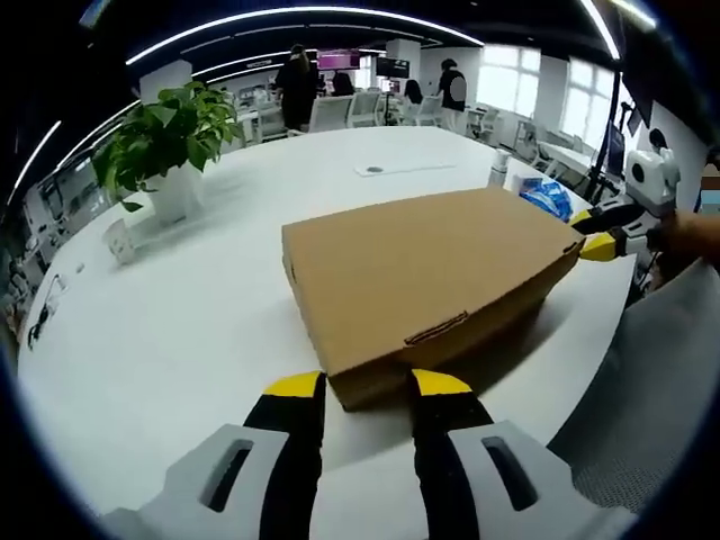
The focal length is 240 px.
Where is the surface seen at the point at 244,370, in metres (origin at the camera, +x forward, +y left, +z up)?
(0.194, 0.120, -0.101)

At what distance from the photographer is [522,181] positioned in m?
0.432

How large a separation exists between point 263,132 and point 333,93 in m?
0.997

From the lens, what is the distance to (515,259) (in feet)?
0.499

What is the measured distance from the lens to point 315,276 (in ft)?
0.475

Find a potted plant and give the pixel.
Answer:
[169,141]

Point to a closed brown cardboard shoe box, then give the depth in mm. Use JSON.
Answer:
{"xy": [433, 276], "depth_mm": 140}

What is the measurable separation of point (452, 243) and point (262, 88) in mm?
6917

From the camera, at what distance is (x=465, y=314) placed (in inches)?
4.66

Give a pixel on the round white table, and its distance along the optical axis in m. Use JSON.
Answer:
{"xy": [191, 338], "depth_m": 0.212}

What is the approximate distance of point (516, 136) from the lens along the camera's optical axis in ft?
11.938

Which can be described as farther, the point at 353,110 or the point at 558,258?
the point at 353,110

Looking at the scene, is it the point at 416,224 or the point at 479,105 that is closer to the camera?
the point at 416,224

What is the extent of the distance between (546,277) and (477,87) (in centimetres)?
611.8

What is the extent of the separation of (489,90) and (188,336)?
610.2 cm

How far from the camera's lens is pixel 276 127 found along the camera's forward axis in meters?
2.431

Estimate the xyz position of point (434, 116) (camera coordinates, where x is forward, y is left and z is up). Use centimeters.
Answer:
(278.5, -94.3, 213.0)

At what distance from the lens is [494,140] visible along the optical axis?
3.905 m

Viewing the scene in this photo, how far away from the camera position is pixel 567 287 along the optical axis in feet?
0.890

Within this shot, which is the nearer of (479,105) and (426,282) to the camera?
(426,282)
